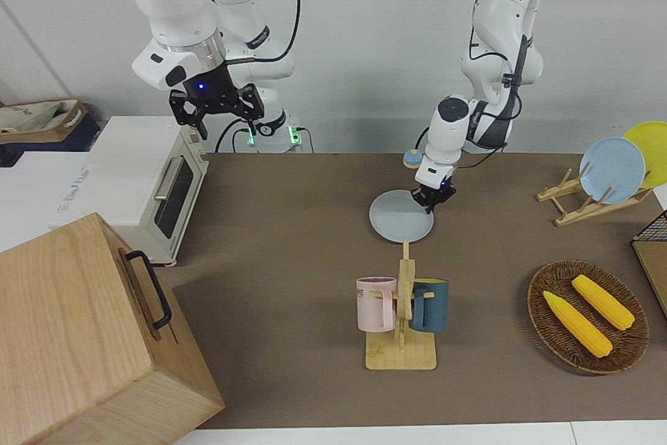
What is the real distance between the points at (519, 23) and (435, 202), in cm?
47.2
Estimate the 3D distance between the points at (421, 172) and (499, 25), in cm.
36.2
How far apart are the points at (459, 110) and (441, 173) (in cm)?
15.3
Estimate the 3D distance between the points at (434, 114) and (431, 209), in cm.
32.6
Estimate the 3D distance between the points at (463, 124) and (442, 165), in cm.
11.8
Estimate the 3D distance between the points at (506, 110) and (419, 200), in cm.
31.9
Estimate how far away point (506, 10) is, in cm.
81.6
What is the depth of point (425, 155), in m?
0.931
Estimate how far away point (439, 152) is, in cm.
88.9
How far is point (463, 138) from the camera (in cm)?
86.4
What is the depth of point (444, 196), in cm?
106.2
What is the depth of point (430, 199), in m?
1.043
